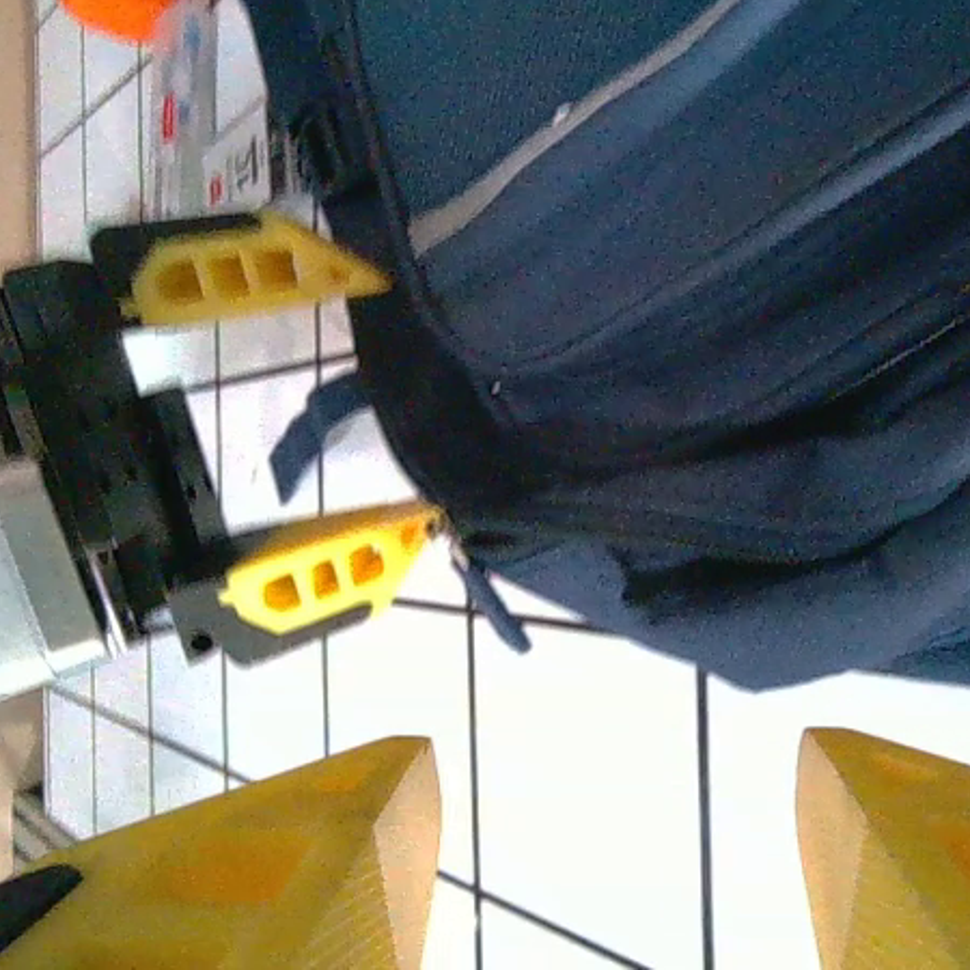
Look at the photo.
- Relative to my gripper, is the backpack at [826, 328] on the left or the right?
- Right.
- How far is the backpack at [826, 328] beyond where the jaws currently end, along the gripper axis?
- 8.4 cm.
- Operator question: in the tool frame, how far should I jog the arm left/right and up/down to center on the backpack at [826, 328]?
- 4.1 cm to the right, 2.4 cm up.
